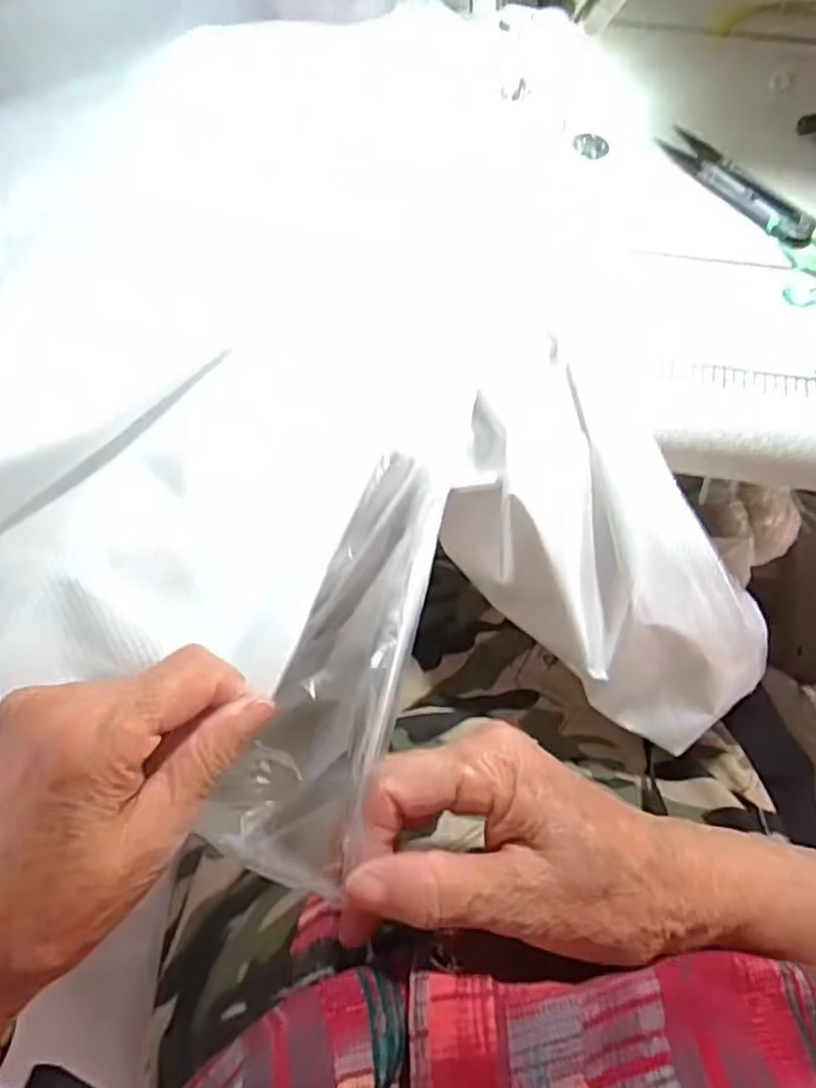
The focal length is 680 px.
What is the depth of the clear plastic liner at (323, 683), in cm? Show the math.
Opposite edges: (436, 482), (244, 867)
True size ~ 16.5 cm
Size in pixels = sqrt((436 - 244)**2 + (867 - 482)**2) = 430 px
Distance from the camera = focal length * true size / size in pixels = 680 * 16.5 / 430 = 26.1 cm
